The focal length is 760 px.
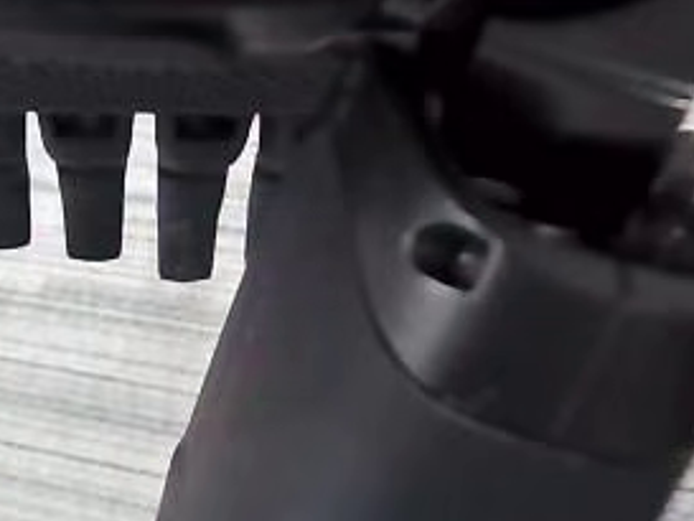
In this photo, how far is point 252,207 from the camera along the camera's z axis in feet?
0.326

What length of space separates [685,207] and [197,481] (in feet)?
0.225

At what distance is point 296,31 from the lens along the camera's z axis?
6.1 centimetres

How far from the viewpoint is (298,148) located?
8.0 centimetres

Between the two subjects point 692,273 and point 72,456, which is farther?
point 72,456

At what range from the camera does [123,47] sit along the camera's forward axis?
2.38 inches

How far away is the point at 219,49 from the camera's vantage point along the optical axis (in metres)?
0.062

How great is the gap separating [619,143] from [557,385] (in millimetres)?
21

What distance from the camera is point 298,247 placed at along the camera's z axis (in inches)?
3.16

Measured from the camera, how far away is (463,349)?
6.5cm

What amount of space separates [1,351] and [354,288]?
57.7 centimetres

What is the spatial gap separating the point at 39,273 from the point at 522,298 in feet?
1.931

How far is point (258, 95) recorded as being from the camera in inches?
2.80

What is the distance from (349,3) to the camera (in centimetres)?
5.8

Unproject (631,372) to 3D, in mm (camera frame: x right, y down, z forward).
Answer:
(22, 9, 66)

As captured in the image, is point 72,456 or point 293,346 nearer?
point 293,346

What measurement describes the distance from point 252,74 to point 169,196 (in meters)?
0.072

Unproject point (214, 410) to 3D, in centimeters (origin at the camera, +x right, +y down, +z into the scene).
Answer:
(-1.8, 2.1, 10.3)

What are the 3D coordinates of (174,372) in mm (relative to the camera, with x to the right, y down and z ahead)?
(-131, 86, 569)

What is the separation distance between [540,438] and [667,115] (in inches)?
1.10

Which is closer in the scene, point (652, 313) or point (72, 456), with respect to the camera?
point (652, 313)
